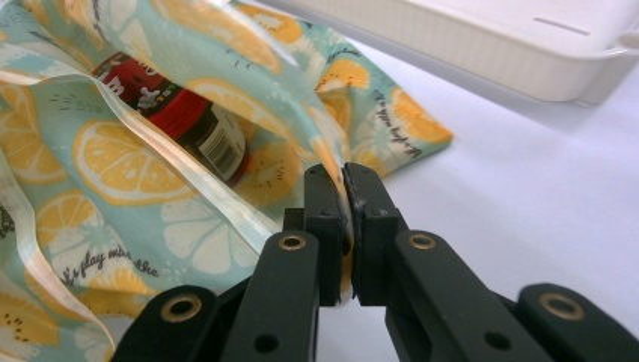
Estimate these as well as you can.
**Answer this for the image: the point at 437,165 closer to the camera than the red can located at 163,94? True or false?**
false

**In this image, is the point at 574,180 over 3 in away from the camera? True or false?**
true

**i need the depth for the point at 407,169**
Around 0.190 m.

